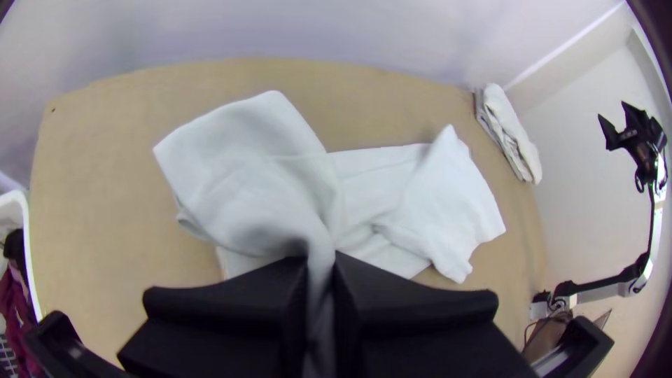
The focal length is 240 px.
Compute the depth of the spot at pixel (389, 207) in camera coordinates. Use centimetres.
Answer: 29.0
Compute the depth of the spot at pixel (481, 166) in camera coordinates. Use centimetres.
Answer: 46.3
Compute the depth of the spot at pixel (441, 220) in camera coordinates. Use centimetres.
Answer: 31.8
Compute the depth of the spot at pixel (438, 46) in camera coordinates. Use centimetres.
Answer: 49.9
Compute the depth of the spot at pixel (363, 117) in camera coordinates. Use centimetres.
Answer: 35.2
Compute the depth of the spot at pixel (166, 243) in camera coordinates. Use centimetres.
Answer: 20.1
